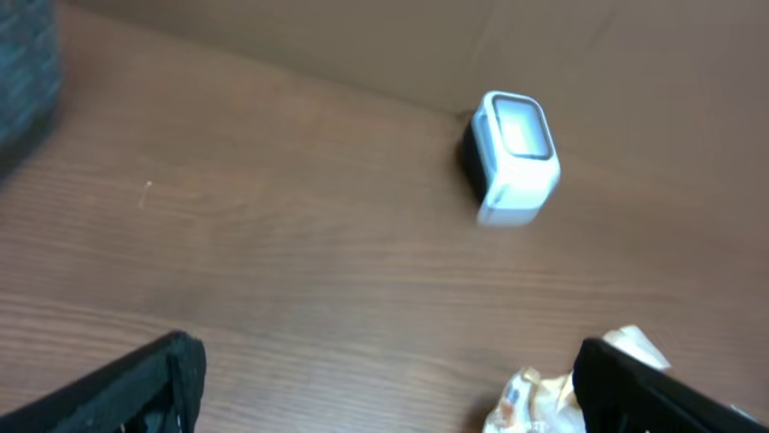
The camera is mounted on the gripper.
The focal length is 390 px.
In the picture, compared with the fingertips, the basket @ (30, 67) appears higher.
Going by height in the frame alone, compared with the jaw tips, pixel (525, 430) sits lower.
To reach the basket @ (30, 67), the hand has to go left.
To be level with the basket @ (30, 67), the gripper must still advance 22.8 centimetres.
